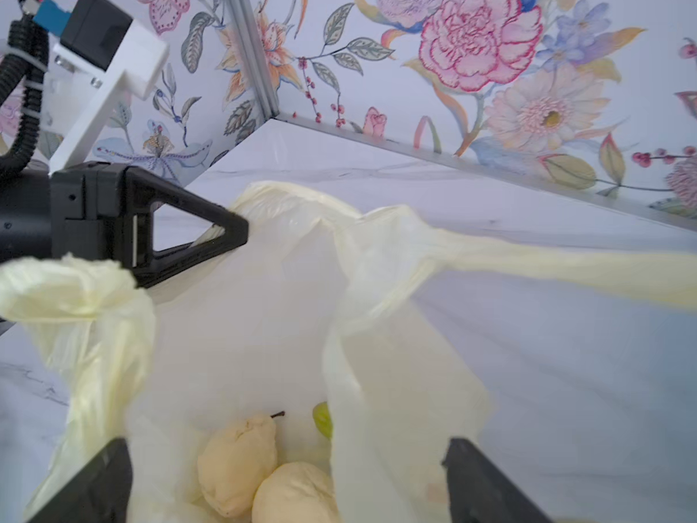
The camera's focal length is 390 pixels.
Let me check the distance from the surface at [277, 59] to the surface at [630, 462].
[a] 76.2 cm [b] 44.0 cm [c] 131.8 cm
a
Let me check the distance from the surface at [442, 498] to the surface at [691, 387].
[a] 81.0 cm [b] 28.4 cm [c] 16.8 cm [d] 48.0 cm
b
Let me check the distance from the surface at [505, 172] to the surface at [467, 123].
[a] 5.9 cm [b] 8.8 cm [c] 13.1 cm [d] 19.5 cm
b
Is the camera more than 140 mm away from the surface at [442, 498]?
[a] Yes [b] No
a
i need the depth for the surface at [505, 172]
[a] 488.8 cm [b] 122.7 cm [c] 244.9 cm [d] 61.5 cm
d
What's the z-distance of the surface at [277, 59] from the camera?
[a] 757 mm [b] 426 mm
a
